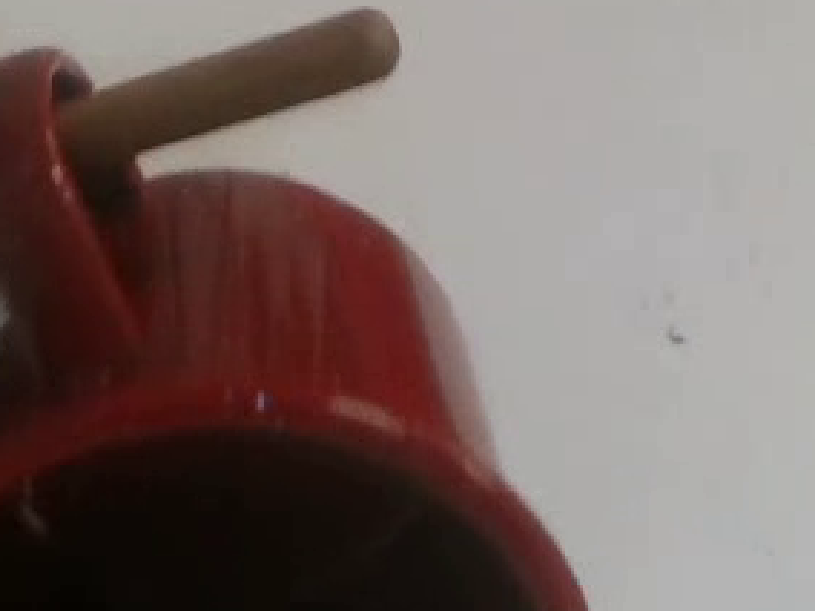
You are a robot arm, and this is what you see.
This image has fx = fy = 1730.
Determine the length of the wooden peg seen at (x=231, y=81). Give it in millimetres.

45 mm.

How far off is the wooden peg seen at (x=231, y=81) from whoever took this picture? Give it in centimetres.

21.3 cm.

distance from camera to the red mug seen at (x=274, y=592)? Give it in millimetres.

306 mm.

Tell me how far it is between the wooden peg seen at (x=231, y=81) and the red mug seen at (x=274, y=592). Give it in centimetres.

11.8 cm.

